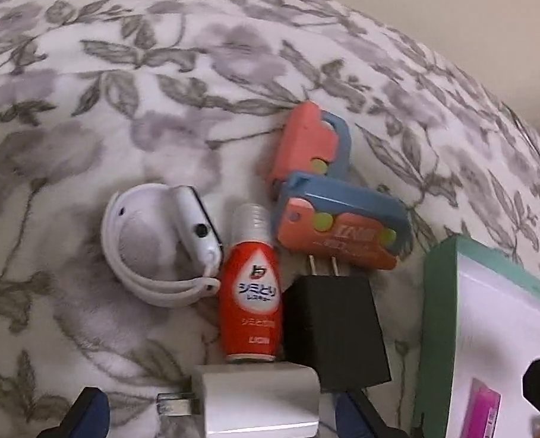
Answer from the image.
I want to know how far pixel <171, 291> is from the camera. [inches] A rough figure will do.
6 in
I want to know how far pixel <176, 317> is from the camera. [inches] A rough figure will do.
6 in
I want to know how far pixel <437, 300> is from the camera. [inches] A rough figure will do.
7 in
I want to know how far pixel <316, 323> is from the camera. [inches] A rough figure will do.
6 in
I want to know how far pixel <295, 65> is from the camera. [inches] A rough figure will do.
11 in
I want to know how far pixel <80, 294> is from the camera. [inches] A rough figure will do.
6 in
